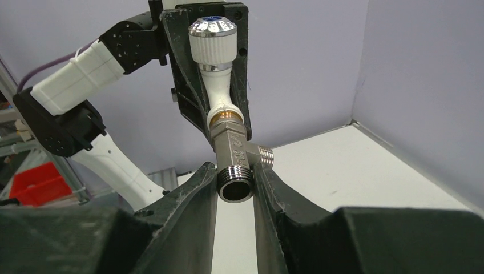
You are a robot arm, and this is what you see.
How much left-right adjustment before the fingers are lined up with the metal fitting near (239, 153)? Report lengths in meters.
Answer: right: 0.002
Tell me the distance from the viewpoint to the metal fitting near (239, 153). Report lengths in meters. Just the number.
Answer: 0.143
